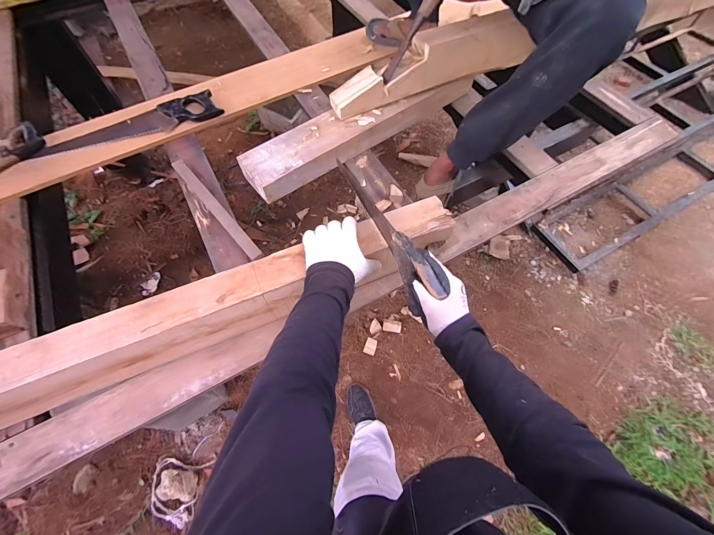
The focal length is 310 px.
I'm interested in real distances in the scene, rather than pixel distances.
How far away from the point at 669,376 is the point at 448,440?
1.029 meters

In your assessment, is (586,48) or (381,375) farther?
(381,375)

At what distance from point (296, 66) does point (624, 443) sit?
1.908 m

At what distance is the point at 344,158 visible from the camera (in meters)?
0.851

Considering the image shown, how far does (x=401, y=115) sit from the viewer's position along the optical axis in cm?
90.4

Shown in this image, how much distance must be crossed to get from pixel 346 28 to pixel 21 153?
2.043 m

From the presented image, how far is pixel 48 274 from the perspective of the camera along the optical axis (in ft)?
2.605

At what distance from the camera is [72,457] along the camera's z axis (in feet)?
1.753

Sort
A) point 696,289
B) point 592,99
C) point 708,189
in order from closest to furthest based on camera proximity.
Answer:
point 592,99 < point 696,289 < point 708,189

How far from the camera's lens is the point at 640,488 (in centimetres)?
29.3

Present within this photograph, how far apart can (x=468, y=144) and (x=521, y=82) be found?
0.167 meters

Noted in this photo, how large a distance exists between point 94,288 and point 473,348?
1.937m

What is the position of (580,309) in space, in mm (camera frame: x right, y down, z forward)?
(1077, 204, 1475)

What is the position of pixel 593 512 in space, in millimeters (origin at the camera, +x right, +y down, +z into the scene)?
(238, 247, 308)

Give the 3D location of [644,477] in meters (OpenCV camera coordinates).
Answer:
(1.107, 0.809, 1.179)

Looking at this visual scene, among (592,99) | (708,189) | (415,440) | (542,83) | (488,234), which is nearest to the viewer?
(542,83)

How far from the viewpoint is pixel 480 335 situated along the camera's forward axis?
0.450 meters

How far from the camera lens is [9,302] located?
619 mm

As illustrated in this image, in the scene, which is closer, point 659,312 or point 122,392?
point 122,392

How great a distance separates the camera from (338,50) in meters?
1.125

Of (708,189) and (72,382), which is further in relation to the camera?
(708,189)

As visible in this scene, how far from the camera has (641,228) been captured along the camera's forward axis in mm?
1704

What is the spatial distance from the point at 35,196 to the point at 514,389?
4.280ft
